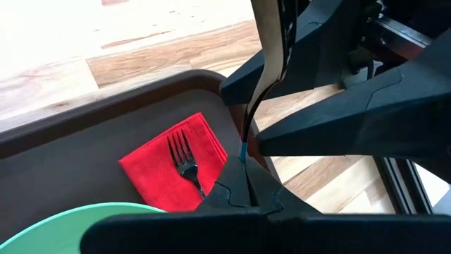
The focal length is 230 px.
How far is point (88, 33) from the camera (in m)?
0.27
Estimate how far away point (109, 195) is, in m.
0.26
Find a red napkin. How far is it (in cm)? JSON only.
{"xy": [170, 193], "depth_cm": 27.7}
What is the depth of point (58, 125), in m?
0.23
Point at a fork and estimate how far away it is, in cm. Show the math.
Pixel: (184, 159)
Endpoints: (178, 170), (195, 163)
Apparent span = sqrt((195 - 178)^2 + (170 - 163)^2) = 18 px
True span ≈ 2.3 cm
Distance from the camera = focal length * true span / apparent span = 230 * 2.3 / 18 = 29.4 cm
